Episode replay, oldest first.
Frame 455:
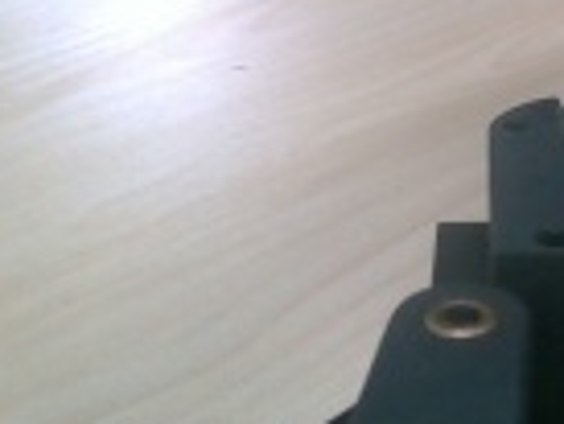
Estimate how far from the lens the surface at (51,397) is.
0.248 m.
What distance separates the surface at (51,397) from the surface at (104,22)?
0.161 m.
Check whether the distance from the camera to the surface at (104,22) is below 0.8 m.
Yes.
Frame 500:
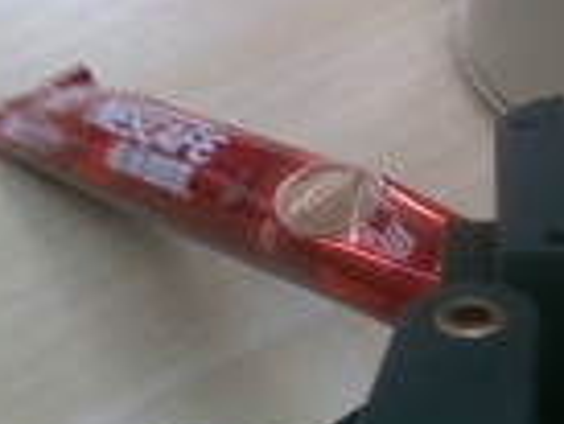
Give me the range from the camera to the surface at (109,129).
0.172 m.
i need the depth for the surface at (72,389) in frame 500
0.168 m.
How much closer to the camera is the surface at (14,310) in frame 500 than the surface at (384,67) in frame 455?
0.166 m.
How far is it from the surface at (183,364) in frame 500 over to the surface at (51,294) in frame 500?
0.028 m.
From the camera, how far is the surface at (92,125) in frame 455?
0.318 m.
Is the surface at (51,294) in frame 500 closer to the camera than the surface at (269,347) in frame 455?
Yes.
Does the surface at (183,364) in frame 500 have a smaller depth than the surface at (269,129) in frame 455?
Yes.
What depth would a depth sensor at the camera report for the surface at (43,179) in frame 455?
0.300 m.
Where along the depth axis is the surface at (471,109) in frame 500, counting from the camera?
0.206 m.
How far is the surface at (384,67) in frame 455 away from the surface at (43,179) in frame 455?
0.126 m.
